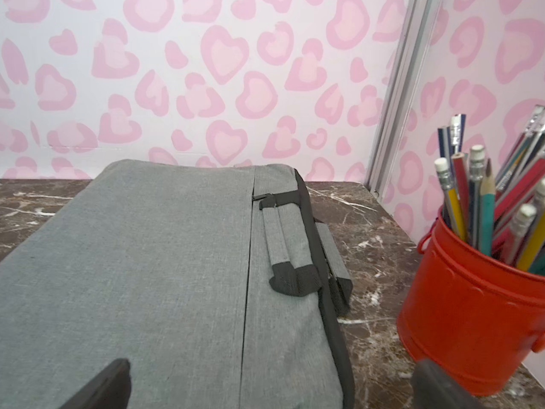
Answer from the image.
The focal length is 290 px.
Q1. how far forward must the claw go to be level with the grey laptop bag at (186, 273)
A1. 0.153 metres.

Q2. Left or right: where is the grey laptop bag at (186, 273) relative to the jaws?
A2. Left.

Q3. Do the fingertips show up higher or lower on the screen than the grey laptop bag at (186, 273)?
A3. Lower.

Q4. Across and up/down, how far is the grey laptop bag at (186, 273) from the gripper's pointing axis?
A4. Left 0.080 metres and down 0.080 metres.

